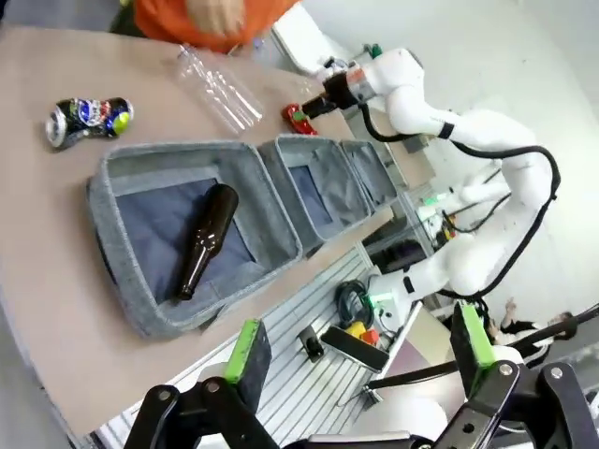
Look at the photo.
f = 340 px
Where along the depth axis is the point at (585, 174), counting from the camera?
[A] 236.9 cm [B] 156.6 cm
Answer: [A]
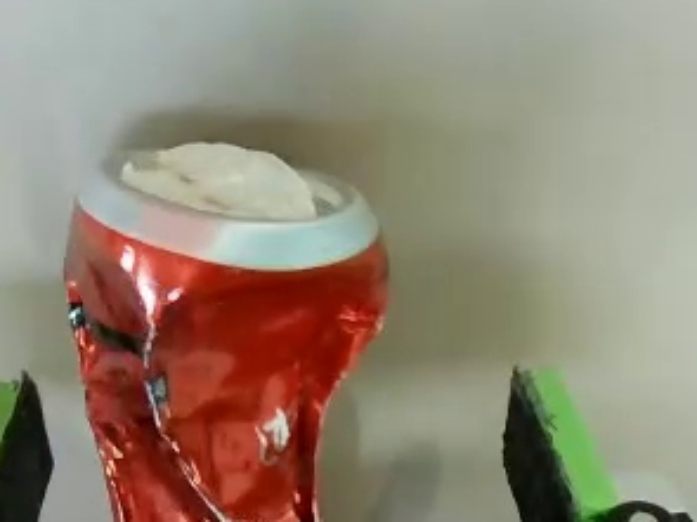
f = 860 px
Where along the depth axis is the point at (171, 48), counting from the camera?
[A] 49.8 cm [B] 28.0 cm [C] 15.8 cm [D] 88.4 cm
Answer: [C]
